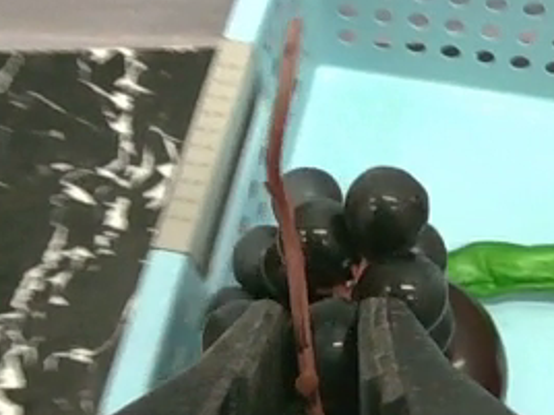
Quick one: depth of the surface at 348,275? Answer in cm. approximately 16.9cm
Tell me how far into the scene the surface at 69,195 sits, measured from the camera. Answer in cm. approximately 35.2cm
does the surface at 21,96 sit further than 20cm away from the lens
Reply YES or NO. YES
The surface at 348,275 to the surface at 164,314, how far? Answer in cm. approximately 8.1cm
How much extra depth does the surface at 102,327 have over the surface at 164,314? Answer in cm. approximately 8.9cm
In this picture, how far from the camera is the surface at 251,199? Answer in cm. approximately 29.5cm
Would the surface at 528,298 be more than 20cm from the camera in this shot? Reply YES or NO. YES
